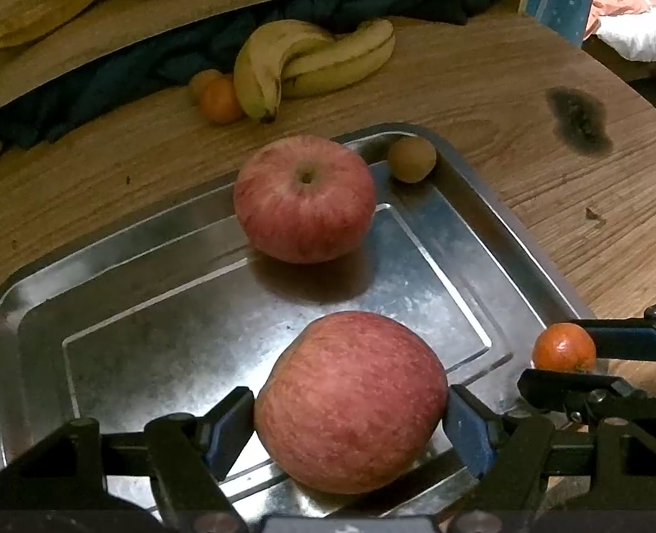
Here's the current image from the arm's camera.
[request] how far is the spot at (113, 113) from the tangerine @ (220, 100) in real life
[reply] Close to 11.1 centimeters.
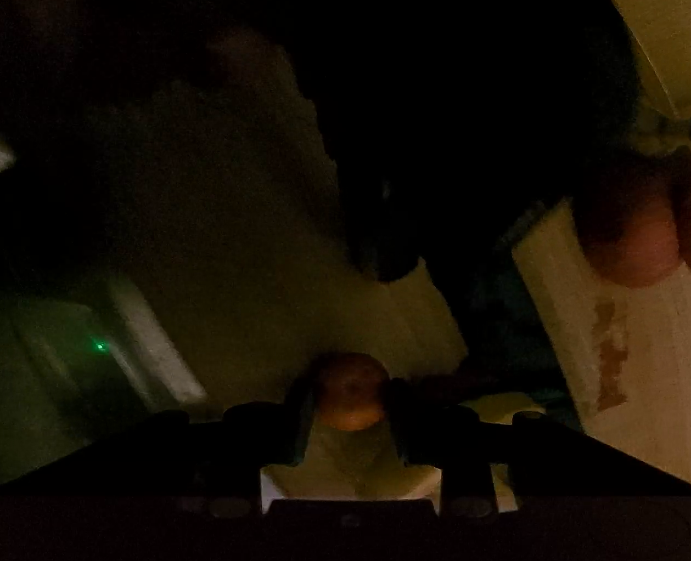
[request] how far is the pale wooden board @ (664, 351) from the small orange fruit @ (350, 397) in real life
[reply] Close to 24.2 centimeters.
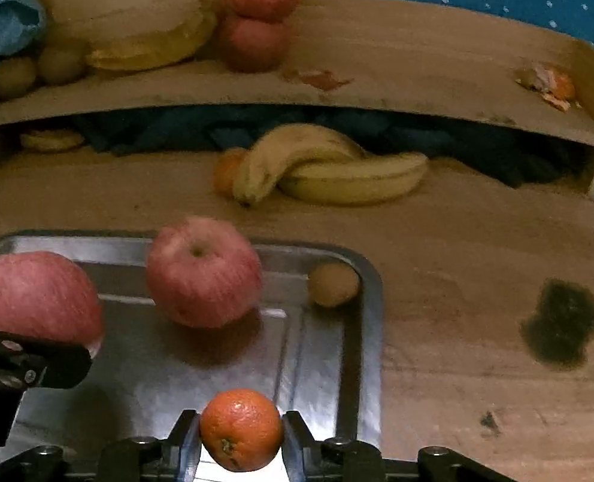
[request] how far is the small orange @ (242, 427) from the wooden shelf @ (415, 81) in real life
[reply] Close to 36.9 centimeters.
